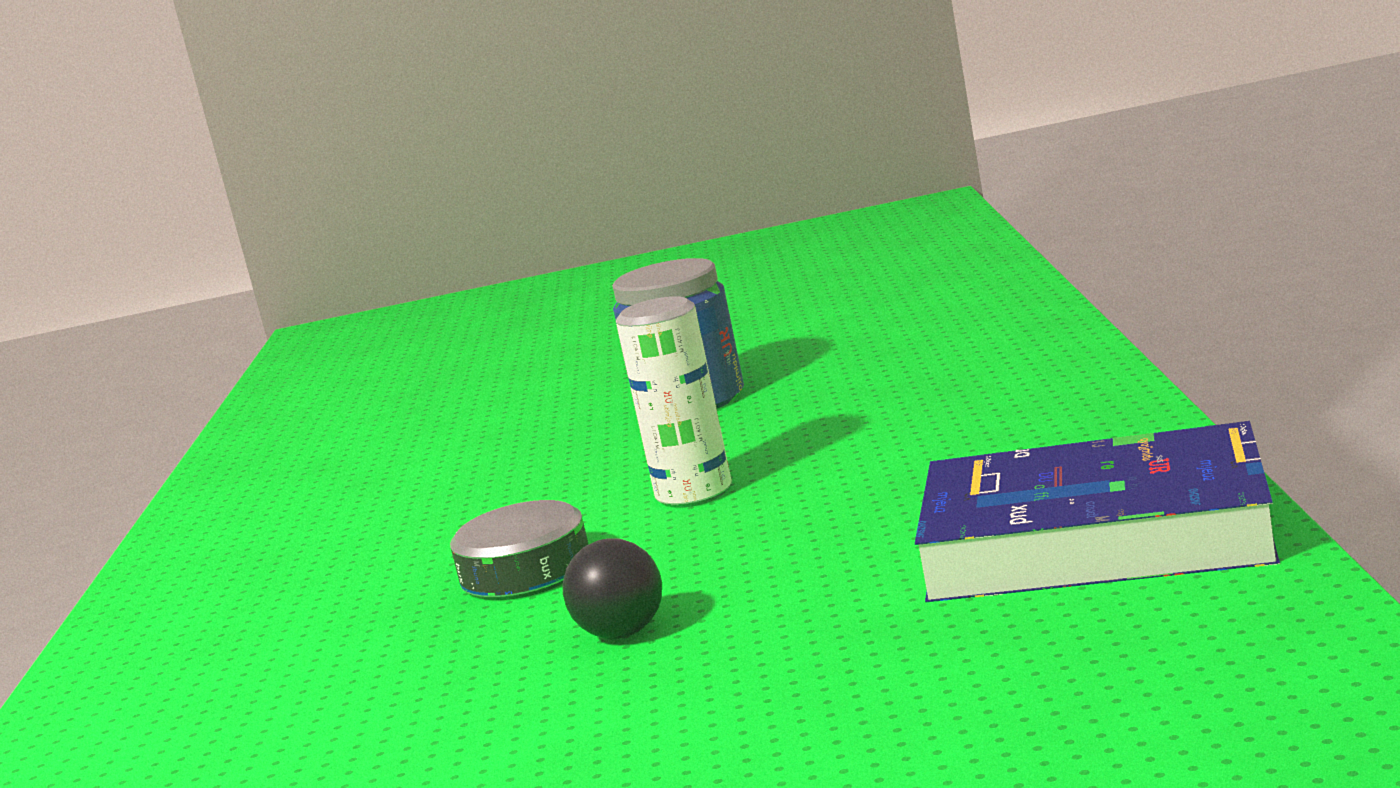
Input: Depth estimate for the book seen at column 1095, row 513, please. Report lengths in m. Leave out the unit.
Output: 1.01
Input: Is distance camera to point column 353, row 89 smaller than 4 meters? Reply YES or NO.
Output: YES.
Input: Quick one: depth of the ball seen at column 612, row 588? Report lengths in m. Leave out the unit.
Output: 1.04
